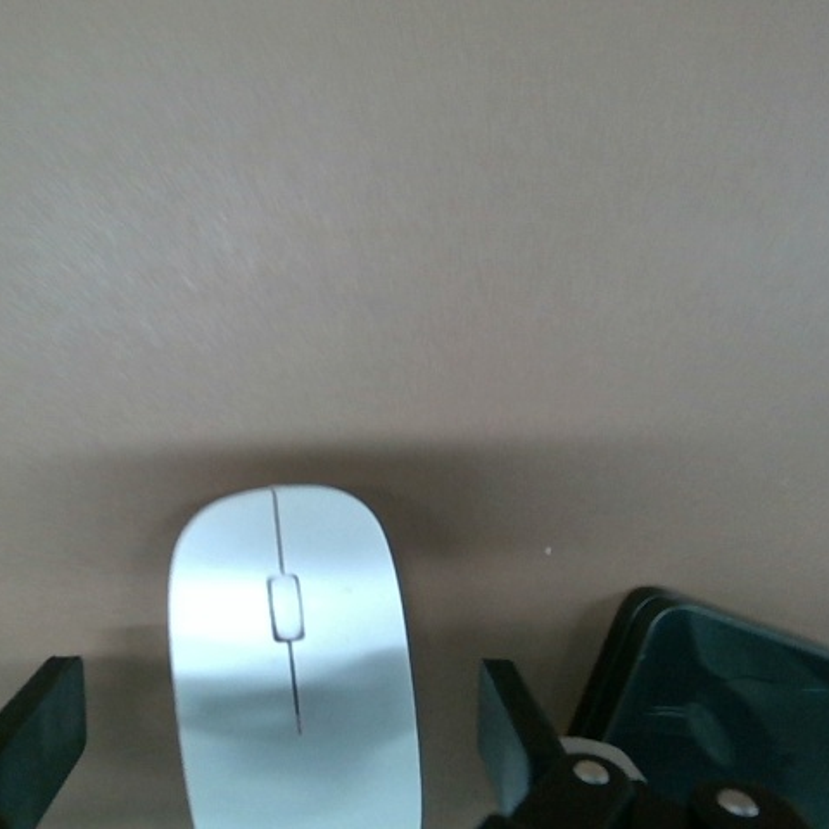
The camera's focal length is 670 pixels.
Give the pixel coordinates of a white mouse. (Use "null" if it's out of view.)
(291,674)
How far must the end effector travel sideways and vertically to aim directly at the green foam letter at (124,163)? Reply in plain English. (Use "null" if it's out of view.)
null
